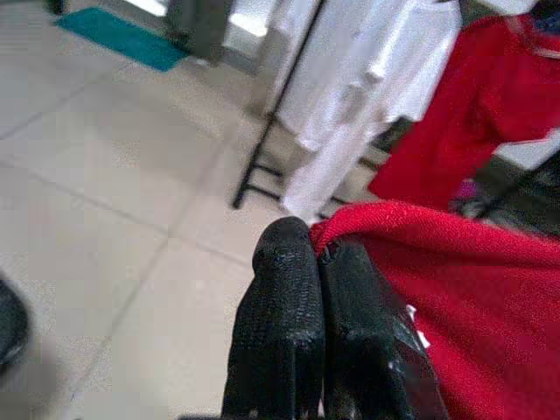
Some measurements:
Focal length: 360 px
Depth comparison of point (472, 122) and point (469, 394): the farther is point (472, 122).
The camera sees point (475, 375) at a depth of 4.0in.
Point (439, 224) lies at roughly 3.7in from the camera.
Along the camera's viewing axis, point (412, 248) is 4.0in out.
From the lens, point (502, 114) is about 37.0in away.
